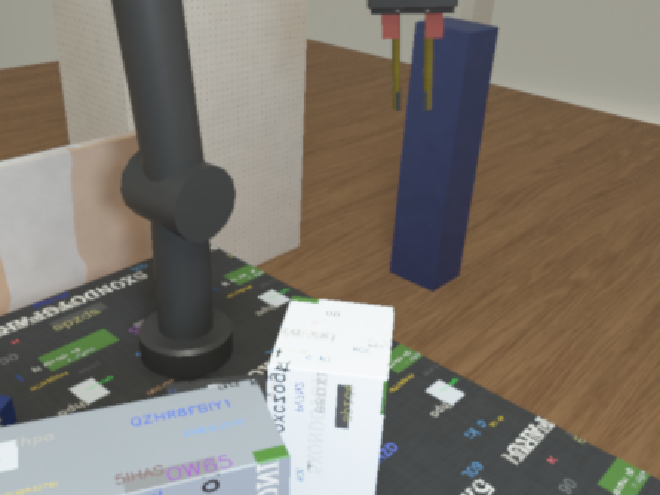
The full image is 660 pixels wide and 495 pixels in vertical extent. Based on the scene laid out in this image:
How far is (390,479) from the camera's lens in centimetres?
59.0

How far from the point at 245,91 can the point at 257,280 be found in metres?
1.462

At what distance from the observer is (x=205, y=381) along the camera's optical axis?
1.821 ft

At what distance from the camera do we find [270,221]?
2526 millimetres

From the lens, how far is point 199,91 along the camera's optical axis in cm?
208.7

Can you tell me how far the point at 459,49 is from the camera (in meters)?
2.085

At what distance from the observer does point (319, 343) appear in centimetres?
39.7

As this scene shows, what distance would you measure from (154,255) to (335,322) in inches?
11.74

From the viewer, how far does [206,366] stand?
69.2cm

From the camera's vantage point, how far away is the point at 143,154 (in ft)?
1.999

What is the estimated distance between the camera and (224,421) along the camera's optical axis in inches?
13.98

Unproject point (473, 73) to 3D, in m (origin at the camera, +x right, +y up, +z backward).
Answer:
(0.435, 0.527, -2.142)

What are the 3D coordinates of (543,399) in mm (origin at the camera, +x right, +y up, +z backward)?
(597, -425, -1964)

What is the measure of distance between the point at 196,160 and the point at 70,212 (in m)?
0.339

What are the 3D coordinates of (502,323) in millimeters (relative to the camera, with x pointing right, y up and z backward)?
(561, -249, -2297)

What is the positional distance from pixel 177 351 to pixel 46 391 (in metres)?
0.126
